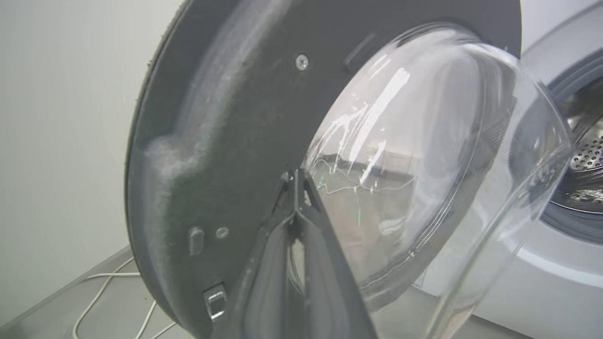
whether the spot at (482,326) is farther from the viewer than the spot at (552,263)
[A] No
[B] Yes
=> B
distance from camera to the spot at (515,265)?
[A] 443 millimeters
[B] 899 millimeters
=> A
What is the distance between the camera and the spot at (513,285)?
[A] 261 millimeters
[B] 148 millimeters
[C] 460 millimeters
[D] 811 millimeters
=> C
